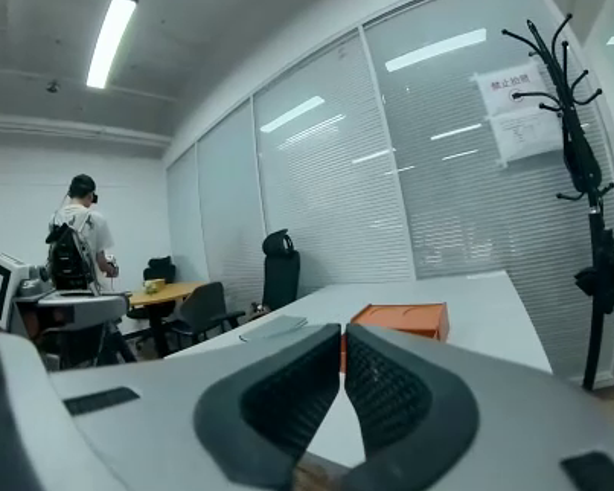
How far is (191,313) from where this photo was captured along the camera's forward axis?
6.143ft

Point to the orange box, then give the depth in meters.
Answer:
(402, 316), 0.603 meters

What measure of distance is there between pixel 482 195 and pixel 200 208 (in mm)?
2679

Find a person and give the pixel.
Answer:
(86,234)

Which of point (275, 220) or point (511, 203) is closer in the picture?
point (511, 203)

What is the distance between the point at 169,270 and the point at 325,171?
292.7 centimetres

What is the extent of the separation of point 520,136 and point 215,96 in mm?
2801

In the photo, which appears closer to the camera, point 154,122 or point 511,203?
point 511,203

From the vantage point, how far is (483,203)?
2.904ft

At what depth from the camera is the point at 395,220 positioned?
118.2cm

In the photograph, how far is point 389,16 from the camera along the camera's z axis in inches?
37.86

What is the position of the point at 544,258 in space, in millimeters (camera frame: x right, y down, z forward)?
(1077, 106, 737)

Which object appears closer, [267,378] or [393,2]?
[267,378]

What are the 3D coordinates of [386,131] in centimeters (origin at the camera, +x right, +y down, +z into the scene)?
(43.3, -62.8, 112.3)

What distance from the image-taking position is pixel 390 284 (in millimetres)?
1198

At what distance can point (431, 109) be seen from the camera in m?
0.951

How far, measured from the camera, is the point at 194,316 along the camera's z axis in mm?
1872

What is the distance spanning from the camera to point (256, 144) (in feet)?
6.009

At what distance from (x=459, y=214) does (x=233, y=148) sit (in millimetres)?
1970
